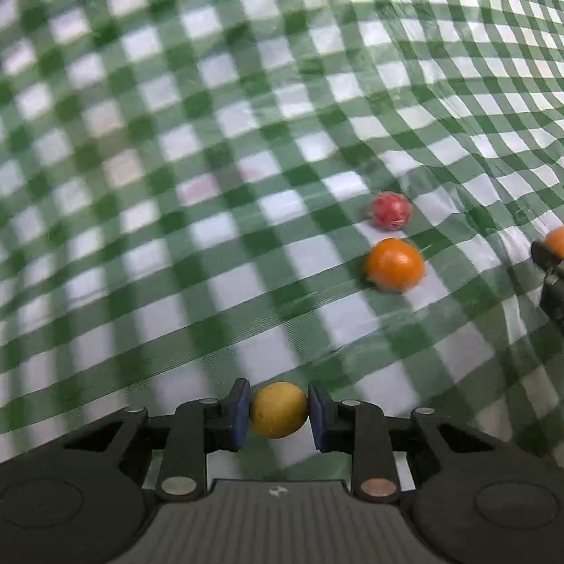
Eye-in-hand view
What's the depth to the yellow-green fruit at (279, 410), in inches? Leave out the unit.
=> 5.0
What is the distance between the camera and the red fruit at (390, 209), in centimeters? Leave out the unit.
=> 24.2
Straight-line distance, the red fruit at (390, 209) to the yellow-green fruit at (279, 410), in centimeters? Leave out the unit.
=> 18.3
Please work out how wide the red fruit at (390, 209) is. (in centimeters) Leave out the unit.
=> 3.1
